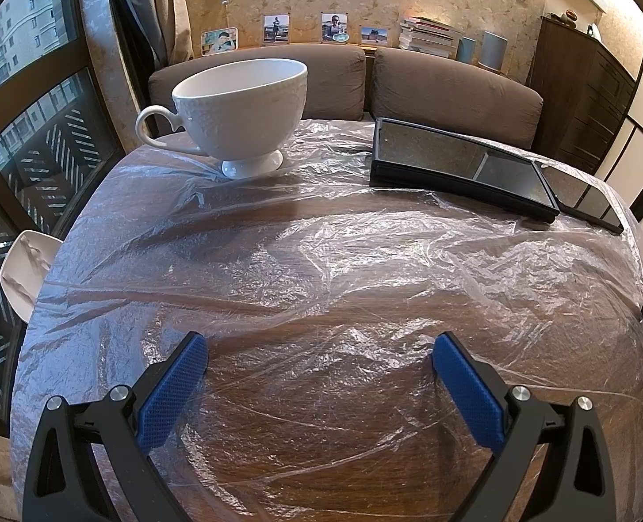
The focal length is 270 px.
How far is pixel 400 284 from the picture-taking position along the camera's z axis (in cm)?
13.2

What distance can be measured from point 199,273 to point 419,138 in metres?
0.185

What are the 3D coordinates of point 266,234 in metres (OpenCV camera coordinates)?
(-0.030, -0.015, 0.149)

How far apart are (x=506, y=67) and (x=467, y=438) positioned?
183.6 centimetres

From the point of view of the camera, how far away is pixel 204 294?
126 mm

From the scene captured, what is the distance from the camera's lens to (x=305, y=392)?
10.2 centimetres

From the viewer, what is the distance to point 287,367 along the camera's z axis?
0.353 feet

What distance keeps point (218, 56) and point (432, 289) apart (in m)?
1.225

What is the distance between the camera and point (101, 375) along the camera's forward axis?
95 mm

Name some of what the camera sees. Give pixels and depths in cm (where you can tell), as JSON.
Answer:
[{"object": "white chair", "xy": [25, 265]}, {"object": "round wooden table", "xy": [321, 495], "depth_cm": 7.6}, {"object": "white footed cup", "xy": [237, 111], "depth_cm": 12.3}, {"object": "crinkled clear plastic sheet", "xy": [344, 262]}]

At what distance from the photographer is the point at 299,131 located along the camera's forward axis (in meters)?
0.218

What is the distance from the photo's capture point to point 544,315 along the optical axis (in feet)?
0.393

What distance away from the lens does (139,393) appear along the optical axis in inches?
2.44

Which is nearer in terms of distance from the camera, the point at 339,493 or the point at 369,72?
the point at 339,493

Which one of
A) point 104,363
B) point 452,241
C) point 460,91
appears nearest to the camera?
point 104,363

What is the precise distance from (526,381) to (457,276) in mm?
71

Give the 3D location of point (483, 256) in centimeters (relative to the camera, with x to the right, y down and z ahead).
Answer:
(9.8, -0.3, 14.4)

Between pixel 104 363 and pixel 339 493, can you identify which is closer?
pixel 339 493
